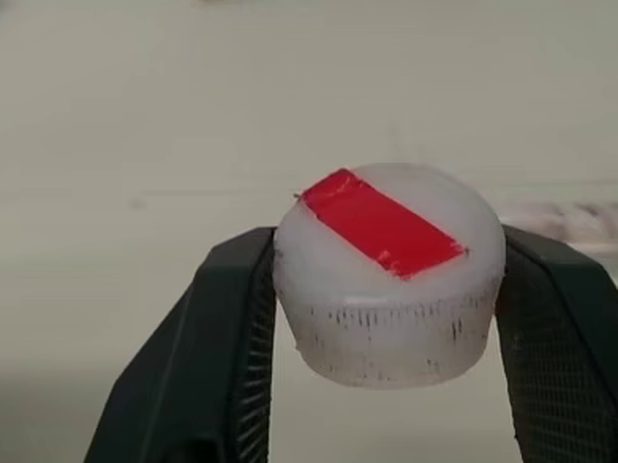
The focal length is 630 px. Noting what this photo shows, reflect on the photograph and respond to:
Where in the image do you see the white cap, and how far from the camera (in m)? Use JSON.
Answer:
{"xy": [364, 321], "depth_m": 0.083}

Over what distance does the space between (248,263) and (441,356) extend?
3.0 cm

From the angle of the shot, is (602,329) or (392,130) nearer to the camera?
(602,329)

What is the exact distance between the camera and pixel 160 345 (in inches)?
2.81

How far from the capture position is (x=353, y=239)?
0.09 m

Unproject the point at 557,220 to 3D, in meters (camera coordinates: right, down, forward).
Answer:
(0.101, -0.005, 0.252)

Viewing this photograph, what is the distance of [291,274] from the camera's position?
8.9 centimetres

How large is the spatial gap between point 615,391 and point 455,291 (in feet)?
0.08

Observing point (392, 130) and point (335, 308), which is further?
point (392, 130)

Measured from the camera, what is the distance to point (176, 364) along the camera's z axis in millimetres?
68

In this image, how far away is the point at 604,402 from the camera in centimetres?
6.3

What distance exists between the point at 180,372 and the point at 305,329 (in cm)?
2.6

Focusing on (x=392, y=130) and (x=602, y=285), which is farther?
(x=392, y=130)

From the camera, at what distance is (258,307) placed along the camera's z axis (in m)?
0.08

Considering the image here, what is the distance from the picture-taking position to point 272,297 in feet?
0.30

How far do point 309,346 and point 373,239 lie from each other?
18mm

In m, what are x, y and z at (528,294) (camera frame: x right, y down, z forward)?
(0.029, 0.008, 0.082)

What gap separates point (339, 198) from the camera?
0.10 m
